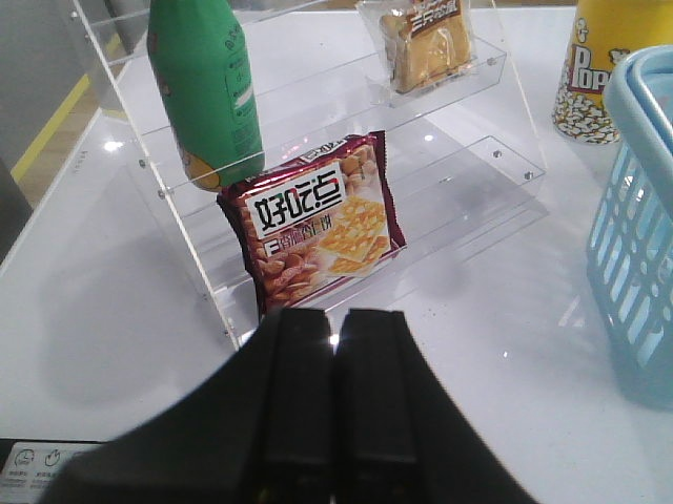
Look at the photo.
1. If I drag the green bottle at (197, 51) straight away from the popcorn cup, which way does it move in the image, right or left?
left
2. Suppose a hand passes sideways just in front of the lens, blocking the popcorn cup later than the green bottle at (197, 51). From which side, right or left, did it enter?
left
